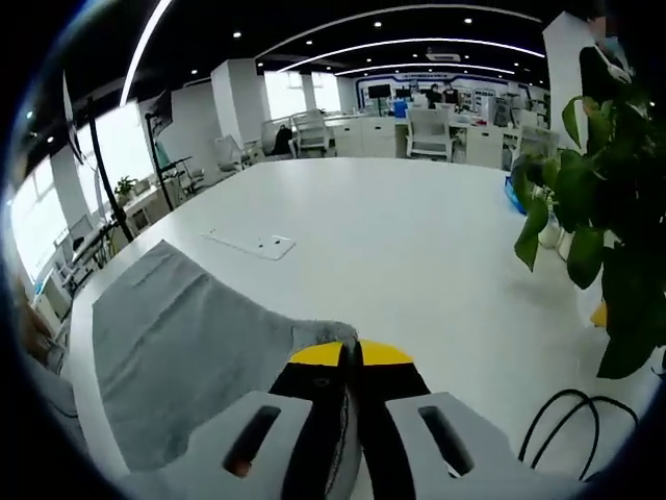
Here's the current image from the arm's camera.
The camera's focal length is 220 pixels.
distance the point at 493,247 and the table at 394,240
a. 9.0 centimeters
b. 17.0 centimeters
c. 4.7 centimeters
b

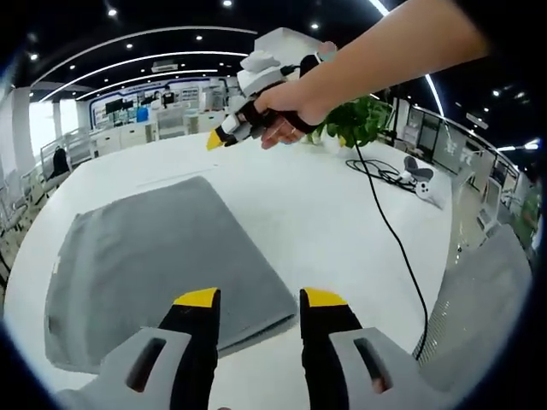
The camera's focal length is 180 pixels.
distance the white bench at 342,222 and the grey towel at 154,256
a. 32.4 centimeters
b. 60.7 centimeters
a

